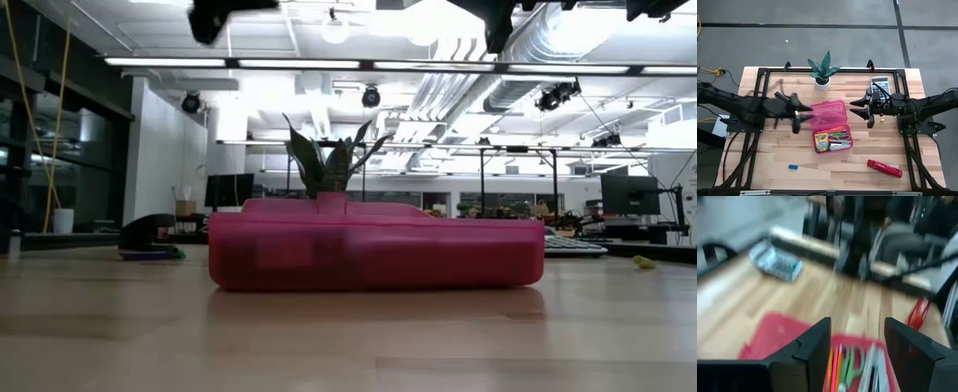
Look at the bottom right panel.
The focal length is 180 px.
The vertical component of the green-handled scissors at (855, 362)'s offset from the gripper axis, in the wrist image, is 22.3 centimetres down.
